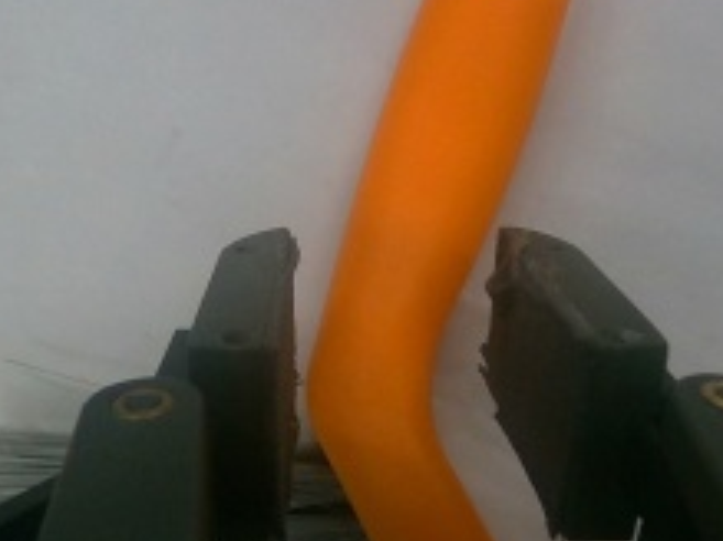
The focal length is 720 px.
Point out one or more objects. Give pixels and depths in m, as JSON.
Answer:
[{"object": "handle", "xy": [417, 199], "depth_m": 0.115}]

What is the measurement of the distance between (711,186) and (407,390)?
0.069 meters

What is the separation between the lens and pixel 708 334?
0.401 feet

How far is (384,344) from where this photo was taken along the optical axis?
0.102 meters

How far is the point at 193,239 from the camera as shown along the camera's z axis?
0.132 metres

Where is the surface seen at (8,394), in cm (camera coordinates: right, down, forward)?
(-6.4, 2.2, 12.7)

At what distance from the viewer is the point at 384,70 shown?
0.138 meters

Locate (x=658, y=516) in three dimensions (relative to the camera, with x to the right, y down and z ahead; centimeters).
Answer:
(2.9, 2.4, 6.9)

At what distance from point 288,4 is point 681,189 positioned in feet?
0.268

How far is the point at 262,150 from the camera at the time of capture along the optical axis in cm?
13.6

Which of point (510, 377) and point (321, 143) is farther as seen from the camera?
point (321, 143)

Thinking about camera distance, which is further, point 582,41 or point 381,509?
point 582,41

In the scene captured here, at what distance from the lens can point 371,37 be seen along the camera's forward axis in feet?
0.459

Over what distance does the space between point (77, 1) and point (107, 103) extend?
24 mm

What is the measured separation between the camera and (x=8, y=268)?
0.133 metres

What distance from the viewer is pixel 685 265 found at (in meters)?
0.125

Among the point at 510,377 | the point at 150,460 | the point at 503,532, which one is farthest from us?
the point at 503,532
